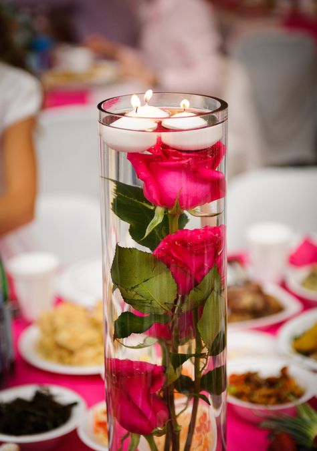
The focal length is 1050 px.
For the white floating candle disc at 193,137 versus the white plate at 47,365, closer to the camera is the white floating candle disc.
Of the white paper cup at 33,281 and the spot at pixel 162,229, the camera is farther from the white paper cup at 33,281.
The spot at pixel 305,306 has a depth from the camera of 1.44 m.
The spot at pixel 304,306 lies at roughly 1.44 m from the camera.
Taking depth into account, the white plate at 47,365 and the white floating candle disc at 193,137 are 0.45 m apart.
